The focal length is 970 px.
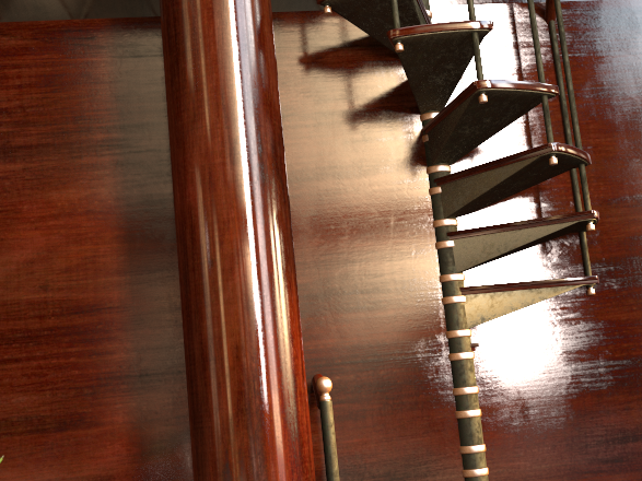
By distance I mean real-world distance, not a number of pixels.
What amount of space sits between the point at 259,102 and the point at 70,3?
3.10ft

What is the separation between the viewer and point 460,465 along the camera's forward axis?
2.81 metres

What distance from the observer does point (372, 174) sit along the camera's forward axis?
2.93 meters

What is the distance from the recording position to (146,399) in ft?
8.95

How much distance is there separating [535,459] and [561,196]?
0.80 metres

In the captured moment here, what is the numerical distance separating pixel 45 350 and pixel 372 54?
1.31 metres

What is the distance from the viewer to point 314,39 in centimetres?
298

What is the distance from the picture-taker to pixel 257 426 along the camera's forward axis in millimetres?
2376

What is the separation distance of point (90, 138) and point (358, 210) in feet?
2.67

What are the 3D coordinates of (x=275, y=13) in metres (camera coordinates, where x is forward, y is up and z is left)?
(2.97, 0.70, 0.14)

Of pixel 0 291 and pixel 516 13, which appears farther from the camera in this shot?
pixel 516 13

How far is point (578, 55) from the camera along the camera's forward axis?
3.08 m

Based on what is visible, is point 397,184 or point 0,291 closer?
point 0,291

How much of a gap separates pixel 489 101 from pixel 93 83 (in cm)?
116

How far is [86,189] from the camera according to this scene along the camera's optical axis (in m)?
2.81

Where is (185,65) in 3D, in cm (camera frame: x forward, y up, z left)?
(255, 46, 36)

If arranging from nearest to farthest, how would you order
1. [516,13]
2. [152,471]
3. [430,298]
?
[152,471] → [430,298] → [516,13]

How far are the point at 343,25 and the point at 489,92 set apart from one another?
62cm

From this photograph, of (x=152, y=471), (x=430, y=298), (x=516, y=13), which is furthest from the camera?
(x=516, y=13)

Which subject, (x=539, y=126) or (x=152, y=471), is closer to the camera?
(x=152, y=471)

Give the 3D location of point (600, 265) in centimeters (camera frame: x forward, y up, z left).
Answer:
(297, -8, -86)

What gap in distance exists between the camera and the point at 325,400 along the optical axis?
2.62 meters

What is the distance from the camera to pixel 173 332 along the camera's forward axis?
2.77 m
